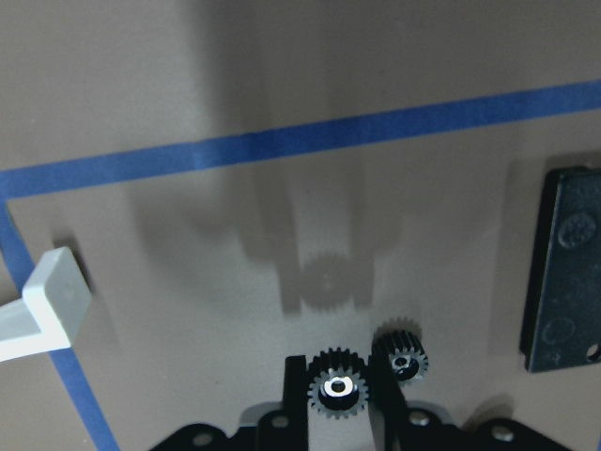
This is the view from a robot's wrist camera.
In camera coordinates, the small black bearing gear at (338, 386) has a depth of 14 cm.
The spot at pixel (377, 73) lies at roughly 14 cm from the camera.
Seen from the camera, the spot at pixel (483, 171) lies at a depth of 15 cm.
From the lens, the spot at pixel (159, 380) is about 18 cm away.
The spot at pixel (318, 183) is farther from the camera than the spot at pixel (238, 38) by 2 cm.
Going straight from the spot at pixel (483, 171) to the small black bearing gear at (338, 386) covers 9 cm.
